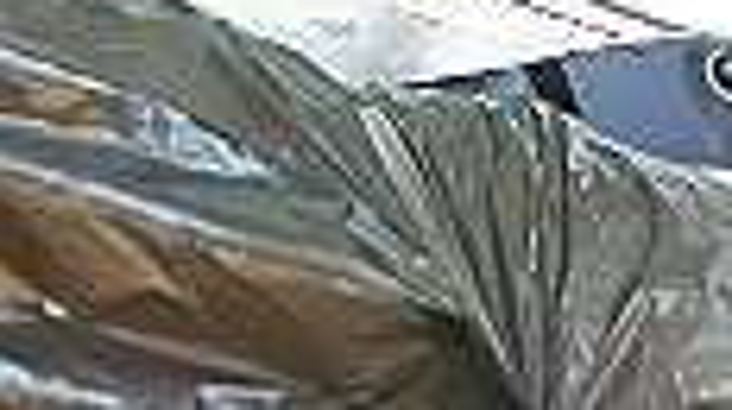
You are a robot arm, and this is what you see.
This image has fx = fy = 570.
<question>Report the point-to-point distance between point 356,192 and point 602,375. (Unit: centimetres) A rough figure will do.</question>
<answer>approx. 7 centimetres</answer>
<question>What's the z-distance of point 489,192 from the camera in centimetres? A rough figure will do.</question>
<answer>approx. 15 centimetres</answer>
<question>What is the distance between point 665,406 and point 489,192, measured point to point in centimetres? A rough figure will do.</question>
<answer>approx. 7 centimetres</answer>
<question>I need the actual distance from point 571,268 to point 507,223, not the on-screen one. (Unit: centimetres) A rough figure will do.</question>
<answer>approx. 2 centimetres</answer>
